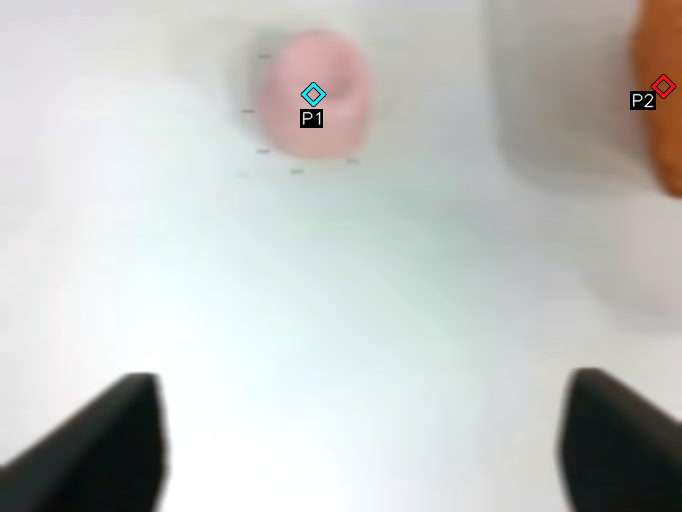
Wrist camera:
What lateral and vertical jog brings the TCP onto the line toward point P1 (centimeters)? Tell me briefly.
Jog 2 cm to the left and 4 cm up.
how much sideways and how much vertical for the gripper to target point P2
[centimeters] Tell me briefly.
Roughly 20 cm to the right and 5 cm up.
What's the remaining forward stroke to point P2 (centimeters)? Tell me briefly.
That'd be 25 cm.
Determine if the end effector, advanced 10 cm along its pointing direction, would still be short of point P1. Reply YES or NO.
YES
